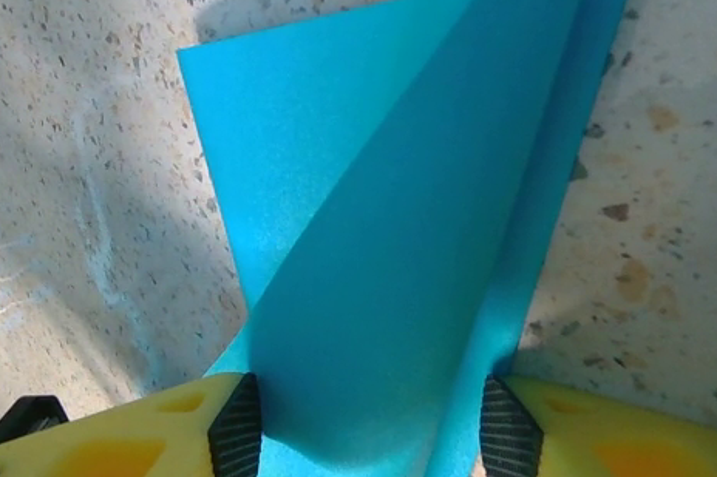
whats the distance to the blue paper sheet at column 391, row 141 from the gripper fingers
[cm] A rough figure will do. Just the number.
=> 4
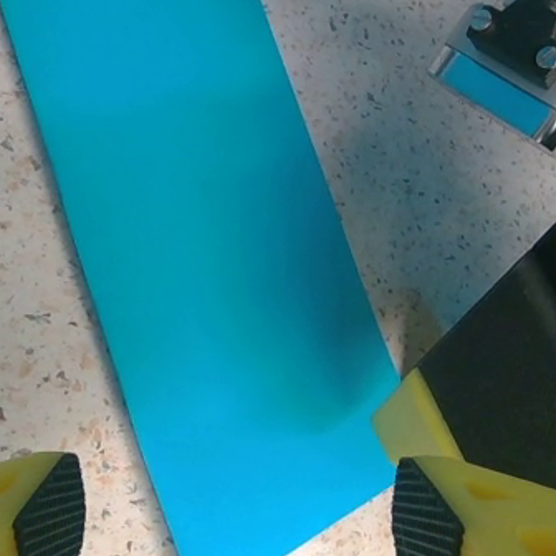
whats the distance to the blue paper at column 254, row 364 from the gripper fingers
[cm] A rough figure will do. Just the number.
=> 10
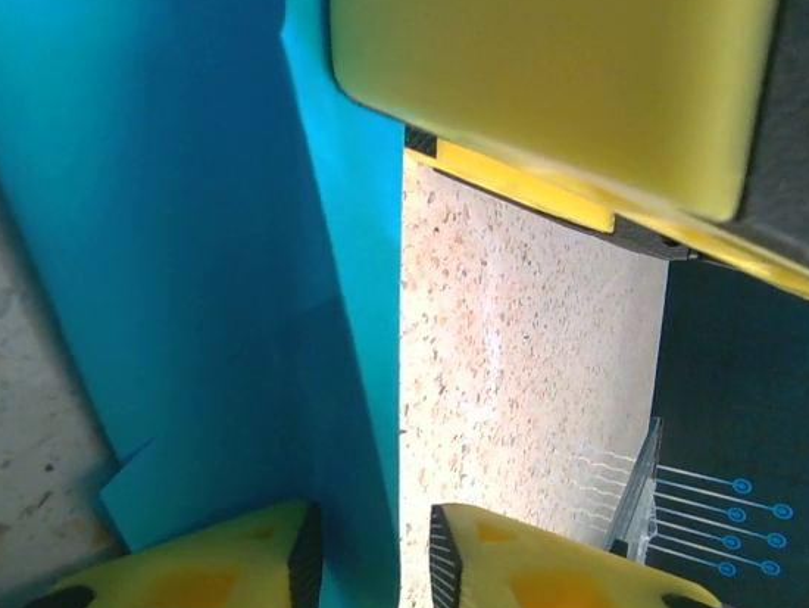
whats the distance to the blue paper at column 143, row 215 from the gripper fingers
[cm] A rough figure will do. Just the number.
=> 6
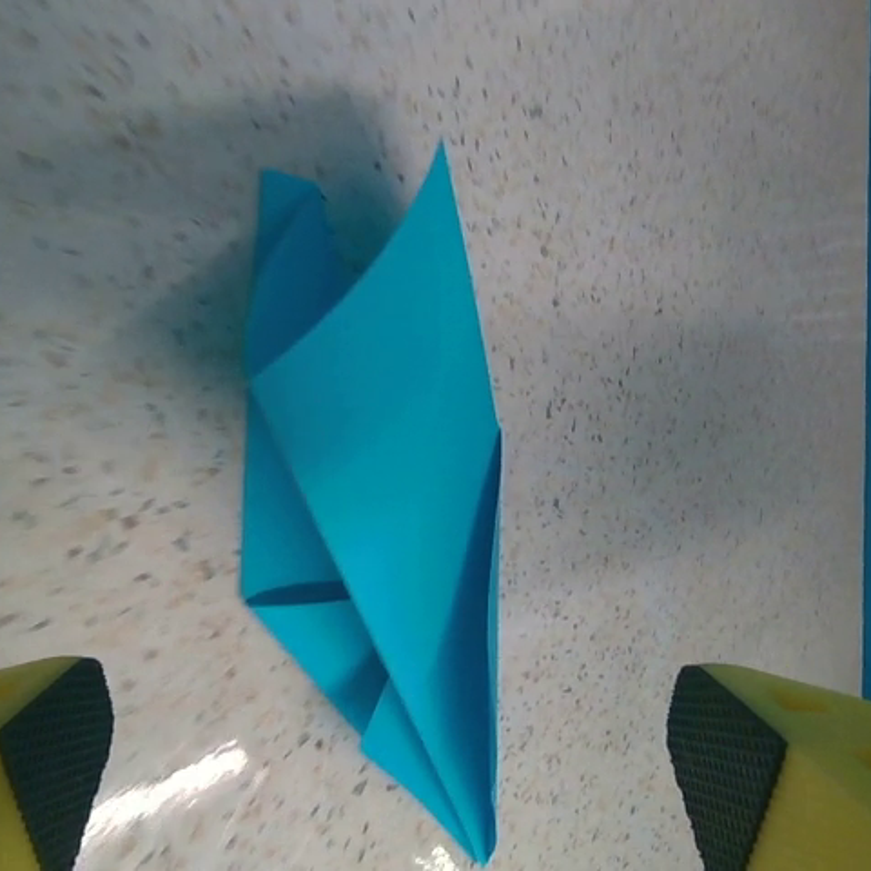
whats the distance to the blue paper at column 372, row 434 from the gripper fingers
[cm] A rough figure will do. Just the number.
=> 6
